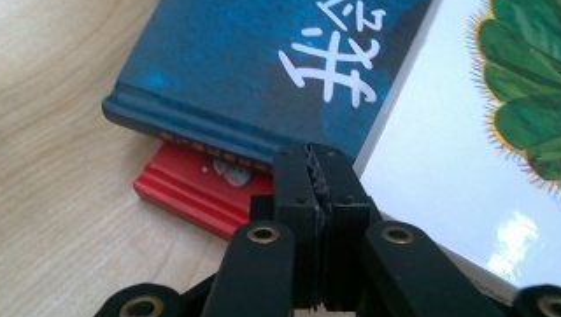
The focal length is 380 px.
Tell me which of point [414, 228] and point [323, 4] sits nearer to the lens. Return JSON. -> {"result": "point [414, 228]"}
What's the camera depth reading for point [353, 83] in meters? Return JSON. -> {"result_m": 0.128}
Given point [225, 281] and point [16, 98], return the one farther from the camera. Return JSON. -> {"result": "point [16, 98]"}
